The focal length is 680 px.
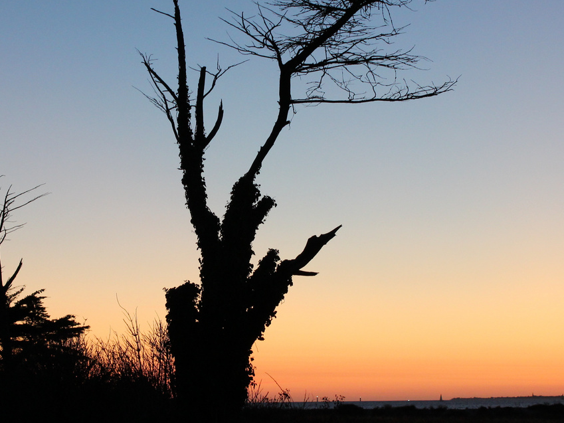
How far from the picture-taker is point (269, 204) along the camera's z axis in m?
13.6

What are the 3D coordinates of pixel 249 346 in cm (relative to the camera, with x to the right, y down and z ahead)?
(-63, 251, 1273)

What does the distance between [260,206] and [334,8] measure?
440 cm

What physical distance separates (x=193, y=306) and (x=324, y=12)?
6.56 m

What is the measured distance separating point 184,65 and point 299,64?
260 cm

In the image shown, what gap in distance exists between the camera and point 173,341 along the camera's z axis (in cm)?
1311

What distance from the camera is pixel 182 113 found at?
47.9 feet

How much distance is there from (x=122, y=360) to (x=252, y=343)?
4.32 metres

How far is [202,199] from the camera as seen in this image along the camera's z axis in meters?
13.9

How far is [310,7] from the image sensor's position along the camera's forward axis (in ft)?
45.4

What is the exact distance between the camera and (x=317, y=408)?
1240 cm

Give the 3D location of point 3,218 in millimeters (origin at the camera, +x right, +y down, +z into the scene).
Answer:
(-12149, 317, 28721)

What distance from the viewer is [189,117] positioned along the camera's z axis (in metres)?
14.6

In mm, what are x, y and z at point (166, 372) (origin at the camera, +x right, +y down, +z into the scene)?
(-2489, 3422, 14507)

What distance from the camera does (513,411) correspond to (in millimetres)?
50163

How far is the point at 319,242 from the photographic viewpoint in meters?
13.1
